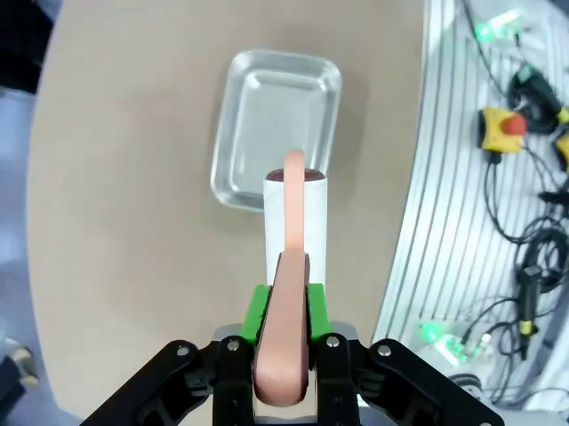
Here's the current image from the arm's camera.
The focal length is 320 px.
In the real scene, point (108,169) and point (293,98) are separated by 10.9 inches, point to point.
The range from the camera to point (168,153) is 16.2 inches.
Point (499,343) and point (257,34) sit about 30.6 inches from each other.
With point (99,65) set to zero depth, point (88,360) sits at 3.1 inches.
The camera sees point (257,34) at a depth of 15.1 inches.
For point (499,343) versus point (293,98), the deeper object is point (499,343).
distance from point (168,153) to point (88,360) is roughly 15.9 inches
